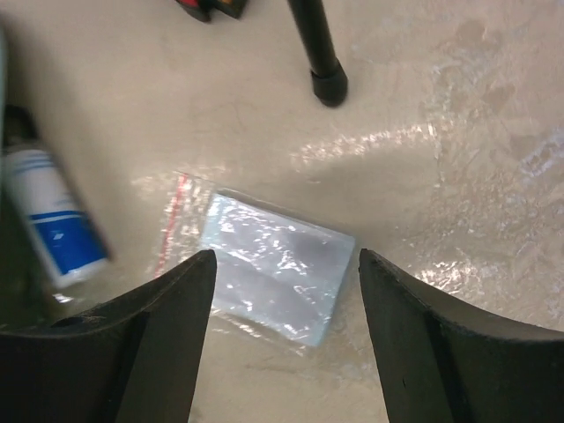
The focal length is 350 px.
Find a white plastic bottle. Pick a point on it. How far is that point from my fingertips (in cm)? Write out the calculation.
Where the fingertips would meet: pixel (285, 258), depth ~ 14.9 cm
White plastic bottle: pixel (67, 246), depth ~ 20.2 cm
Forward = object depth - fingertip depth = 20.2 - 14.9 = 5.3 cm
Right of the fingertips ~ -12.9 cm
Down from the fingertips ~ -0.1 cm
Distance = sqrt(forward**2 + right**2 + down**2) = sqrt(5.3**2 + (-12.9)**2 + (-0.1)**2) = 13.9 cm
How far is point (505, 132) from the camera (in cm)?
18.4
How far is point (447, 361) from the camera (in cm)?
6.7
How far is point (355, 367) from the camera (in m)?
0.212
